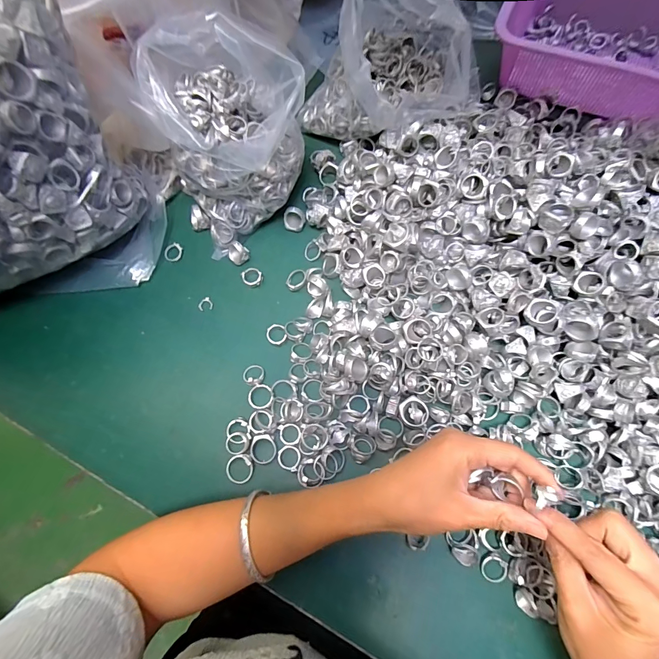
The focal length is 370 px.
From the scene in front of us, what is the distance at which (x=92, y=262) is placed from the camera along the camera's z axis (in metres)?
0.431

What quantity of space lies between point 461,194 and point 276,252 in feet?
0.694

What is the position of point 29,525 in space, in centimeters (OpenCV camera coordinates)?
(-80.6, 52.8, 98.2)

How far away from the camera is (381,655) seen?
286mm

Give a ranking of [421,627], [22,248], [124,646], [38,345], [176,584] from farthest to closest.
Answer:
[38,345]
[22,248]
[421,627]
[176,584]
[124,646]

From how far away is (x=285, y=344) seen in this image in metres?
0.388

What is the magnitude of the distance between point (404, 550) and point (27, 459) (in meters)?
1.225

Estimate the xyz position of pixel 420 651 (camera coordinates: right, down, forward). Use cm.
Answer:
(7.2, 25.5, 28.5)

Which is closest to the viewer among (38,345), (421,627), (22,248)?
(421,627)

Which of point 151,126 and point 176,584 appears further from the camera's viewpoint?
point 151,126

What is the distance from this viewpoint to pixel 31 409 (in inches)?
14.37

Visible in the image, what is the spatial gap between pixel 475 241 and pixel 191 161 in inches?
11.88

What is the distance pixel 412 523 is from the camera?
0.769 ft

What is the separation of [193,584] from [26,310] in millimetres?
346

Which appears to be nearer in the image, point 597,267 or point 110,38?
point 597,267

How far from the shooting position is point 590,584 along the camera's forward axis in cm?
21.6

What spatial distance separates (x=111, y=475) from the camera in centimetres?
34.8

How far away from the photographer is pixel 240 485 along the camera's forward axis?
0.336 meters

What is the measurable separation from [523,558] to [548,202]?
330 mm

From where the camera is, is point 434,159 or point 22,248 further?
point 434,159

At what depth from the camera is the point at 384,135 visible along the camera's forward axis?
0.434m

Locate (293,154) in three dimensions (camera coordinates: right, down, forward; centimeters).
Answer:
(-3.8, -18.3, 39.4)

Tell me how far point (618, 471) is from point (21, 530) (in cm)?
134.3
